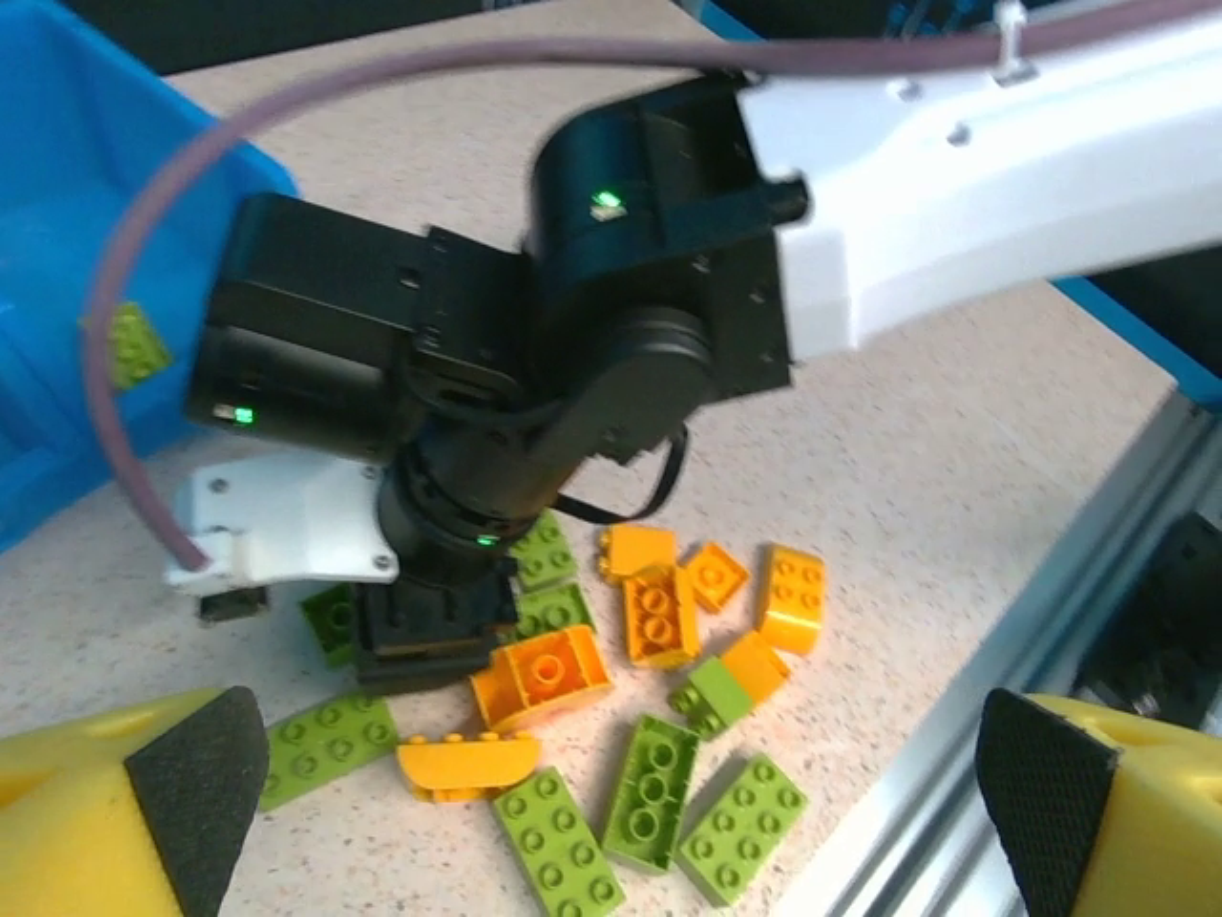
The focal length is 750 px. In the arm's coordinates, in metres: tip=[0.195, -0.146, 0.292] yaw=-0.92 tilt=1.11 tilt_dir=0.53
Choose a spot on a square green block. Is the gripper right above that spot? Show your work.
Square green block: at (655, 778)
Where the gripper would land: (466, 911)
Error right in the picture ≈ 0.080 m
Error up in the picture ≈ 0.055 m
Picture right, in the arm's axes = (cos(yaw), sin(yaw)) = (cos(-0.92), sin(-0.92)) = (0.606, -0.796)
Picture up, in the arm's axes = (-sin(yaw), cos(yaw)) = (0.796, 0.606)
Move = error right × picture right + error up × picture up = 0.080 × (0.606, -0.796) + 0.055 × (0.796, 0.606) = (0.092, -0.030) m
Target = tip + move = (0.195, -0.146) + (0.092, -0.030) = (0.287, -0.176) m
Distance to move = √(0.092² + (-0.030)²) = 0.097 m
Lined up (within 0.02 m)? 0.097 ≥ 0.02, so no
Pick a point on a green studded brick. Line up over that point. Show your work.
Green studded brick: at (711, 698)
Where the gripper would land: (466, 911)
Error right in the picture ≈ 0.105 m
Error up in the picture ≈ 0.091 m
Picture right, in the arm's axes = (cos(yaw), sin(yaw)) = (cos(-0.92), sin(-0.92)) = (0.606, -0.796)
Picture up, in the arm's axes = (-sin(yaw), cos(yaw)) = (0.796, 0.606)
Move = error right × picture right + error up × picture up = 0.105 × (0.606, -0.796) + 0.091 × (0.796, 0.606) = (0.136, -0.028) m
Target = tip + move = (0.195, -0.146) + (0.136, -0.028) = (0.331, -0.174) m
Distance to move = √(0.136² + (-0.028)²) = 0.139 m
Lined up to begin with (within 0.02 m)? 0.139 ≥ 0.02, so no
